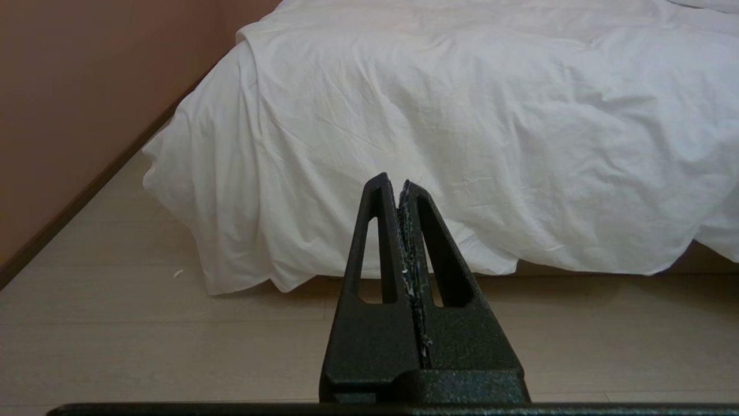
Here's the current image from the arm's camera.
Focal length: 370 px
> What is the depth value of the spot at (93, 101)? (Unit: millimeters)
From the viewpoint of this photo, the spot at (93, 101) is 1350 mm away.
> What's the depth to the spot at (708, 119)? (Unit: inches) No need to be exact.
The estimated depth of the spot at (708, 119) from the camera is 26 in.
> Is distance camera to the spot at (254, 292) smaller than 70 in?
yep
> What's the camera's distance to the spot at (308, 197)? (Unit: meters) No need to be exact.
The distance from the camera to the spot at (308, 197) is 0.70 m.
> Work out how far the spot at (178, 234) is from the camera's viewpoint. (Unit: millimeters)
The spot at (178, 234) sits 1172 mm from the camera.
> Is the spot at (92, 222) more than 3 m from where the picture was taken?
nope
